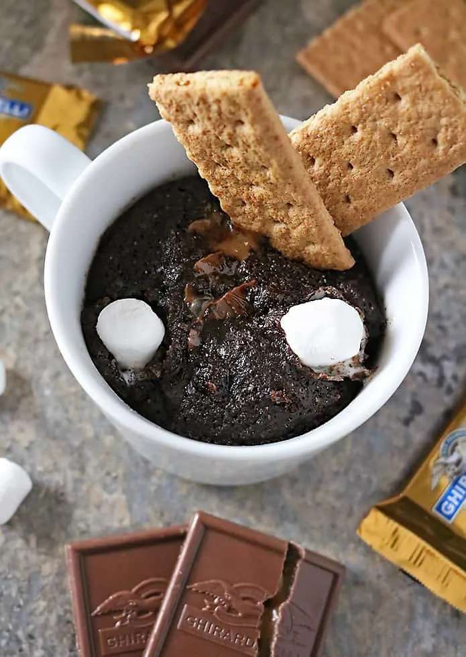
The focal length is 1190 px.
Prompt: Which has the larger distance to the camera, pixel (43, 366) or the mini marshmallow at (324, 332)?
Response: Pixel (43, 366), by depth.

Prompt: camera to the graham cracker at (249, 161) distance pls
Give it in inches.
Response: 10.2 in or so.

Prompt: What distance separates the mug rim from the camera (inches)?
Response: It's roughly 10.3 in from the lens.

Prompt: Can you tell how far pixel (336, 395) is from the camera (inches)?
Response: 10.9 in or so.

